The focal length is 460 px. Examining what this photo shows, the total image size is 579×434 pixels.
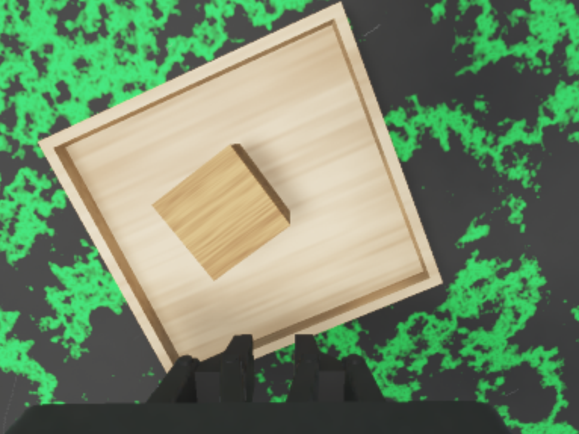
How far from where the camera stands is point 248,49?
166mm

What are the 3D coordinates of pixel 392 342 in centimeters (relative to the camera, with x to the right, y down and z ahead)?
(4.6, 5.6, 19.7)

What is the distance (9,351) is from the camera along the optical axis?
19.7 centimetres

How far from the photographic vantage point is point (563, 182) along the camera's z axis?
18.6 centimetres

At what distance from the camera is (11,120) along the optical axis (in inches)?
7.15

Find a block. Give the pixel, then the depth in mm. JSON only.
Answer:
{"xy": [224, 210], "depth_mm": 151}

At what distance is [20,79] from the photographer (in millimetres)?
179

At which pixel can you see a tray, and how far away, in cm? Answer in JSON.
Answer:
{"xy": [303, 155], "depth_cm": 18.1}

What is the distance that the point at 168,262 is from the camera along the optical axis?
0.188 metres

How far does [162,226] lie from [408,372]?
0.125m

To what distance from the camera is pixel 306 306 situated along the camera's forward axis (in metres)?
0.191

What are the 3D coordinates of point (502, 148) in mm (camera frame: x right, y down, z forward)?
(85, -26, 184)

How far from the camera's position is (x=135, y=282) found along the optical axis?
7.32 inches
